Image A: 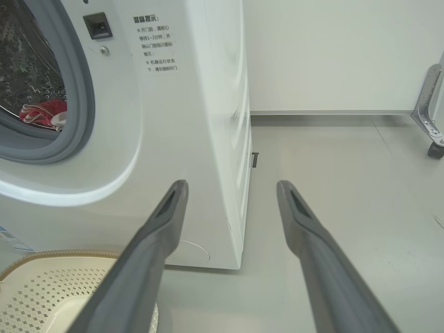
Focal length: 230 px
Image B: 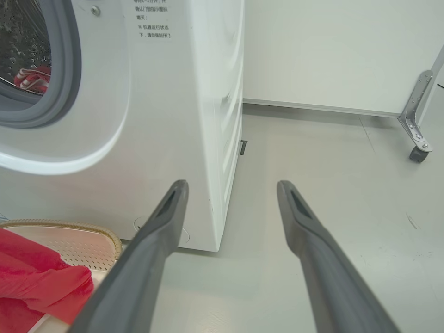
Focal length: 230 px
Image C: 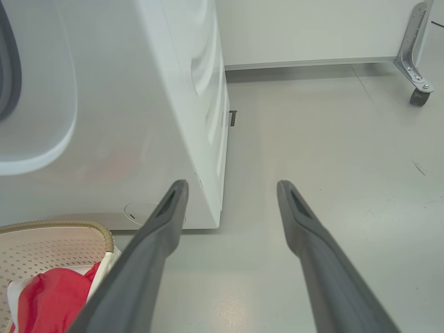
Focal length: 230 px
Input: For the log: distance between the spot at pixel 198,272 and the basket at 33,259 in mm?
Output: roughly 303 mm
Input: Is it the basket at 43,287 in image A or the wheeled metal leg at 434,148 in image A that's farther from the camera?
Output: the wheeled metal leg
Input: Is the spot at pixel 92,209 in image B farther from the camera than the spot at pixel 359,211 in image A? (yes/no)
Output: no
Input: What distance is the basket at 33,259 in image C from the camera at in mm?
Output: roughly 405 mm
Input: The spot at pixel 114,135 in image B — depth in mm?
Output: roughly 281 mm
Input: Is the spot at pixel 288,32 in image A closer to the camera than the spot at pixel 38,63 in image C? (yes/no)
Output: no
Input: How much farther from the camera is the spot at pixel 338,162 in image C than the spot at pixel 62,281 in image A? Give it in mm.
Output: 110 mm
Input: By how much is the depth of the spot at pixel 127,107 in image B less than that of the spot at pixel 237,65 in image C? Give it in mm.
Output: 525 mm
